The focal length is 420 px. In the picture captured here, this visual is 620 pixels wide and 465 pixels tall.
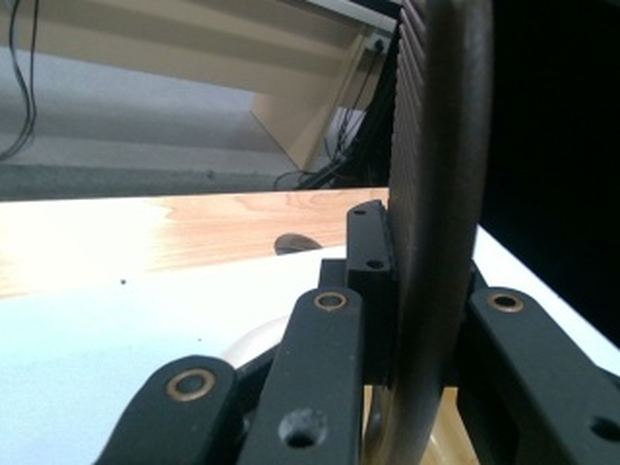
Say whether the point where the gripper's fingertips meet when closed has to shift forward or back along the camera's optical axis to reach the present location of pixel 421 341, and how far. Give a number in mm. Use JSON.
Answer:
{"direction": "back", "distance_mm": 39}

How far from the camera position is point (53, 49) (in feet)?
3.878

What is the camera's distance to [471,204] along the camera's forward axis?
61 millimetres

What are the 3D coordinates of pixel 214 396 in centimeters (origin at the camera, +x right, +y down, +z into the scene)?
(-1.3, 2.2, 5.9)

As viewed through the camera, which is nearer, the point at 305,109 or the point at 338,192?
the point at 338,192

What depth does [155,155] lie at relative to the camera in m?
1.608

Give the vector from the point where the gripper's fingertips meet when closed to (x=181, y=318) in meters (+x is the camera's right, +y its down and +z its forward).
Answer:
(-0.093, 0.047, 0.137)

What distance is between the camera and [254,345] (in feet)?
0.817

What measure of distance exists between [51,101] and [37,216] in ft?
5.339

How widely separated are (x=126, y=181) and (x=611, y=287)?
145.1 cm

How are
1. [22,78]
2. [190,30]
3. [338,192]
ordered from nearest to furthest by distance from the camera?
[338,192]
[22,78]
[190,30]

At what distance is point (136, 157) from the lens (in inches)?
61.22

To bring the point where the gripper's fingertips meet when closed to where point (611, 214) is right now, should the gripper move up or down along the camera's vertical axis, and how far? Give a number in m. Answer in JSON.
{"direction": "up", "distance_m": 0.046}

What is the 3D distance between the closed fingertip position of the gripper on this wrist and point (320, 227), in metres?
0.289

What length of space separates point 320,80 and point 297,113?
23.6cm

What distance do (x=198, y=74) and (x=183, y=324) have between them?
1.341 metres

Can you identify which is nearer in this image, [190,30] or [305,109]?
[190,30]

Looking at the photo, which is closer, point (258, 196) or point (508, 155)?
point (258, 196)

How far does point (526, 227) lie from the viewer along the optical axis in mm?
1106

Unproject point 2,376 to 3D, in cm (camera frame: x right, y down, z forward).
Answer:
(-13.1, 6.2, 19.2)

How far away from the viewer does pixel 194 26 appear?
1.314m

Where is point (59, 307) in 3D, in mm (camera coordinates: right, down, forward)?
(-127, 38, 226)

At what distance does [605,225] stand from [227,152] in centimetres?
139.2

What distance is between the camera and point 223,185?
5.287 ft

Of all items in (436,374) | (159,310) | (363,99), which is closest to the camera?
(436,374)

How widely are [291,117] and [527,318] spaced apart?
1.905 metres

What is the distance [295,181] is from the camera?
179.5cm
